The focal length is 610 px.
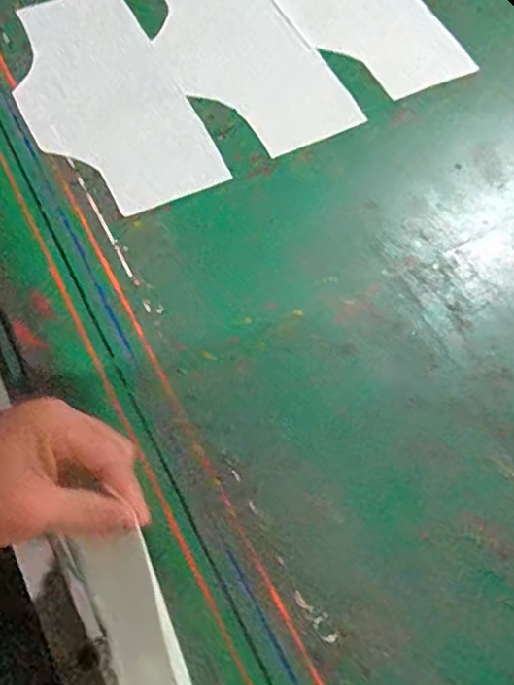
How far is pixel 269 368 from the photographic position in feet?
1.79

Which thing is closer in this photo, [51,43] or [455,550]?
[455,550]

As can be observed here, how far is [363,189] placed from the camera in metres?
0.64

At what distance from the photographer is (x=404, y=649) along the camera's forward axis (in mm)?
479

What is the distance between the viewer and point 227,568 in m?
0.48

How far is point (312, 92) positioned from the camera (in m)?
0.69

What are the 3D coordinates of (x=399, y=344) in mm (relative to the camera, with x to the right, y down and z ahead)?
(131, 2, 568)

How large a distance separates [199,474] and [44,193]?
0.33m

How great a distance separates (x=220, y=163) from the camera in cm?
63.7

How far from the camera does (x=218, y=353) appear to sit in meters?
0.55

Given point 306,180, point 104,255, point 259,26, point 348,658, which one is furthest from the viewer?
point 259,26

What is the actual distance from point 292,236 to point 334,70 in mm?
244

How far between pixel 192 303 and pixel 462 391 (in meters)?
0.26

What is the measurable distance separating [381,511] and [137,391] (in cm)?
23.1

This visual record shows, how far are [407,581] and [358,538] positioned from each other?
5.0 cm

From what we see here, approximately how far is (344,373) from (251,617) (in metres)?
0.22

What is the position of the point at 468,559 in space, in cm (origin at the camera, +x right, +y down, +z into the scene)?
(17.2, 17.7, 51.2)

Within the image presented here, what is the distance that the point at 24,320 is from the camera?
569mm

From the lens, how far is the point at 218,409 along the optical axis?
52.8 cm

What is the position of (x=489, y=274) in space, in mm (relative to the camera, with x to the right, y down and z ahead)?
(229, -68, 613)

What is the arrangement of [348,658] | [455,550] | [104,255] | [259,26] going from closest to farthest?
[348,658], [455,550], [104,255], [259,26]
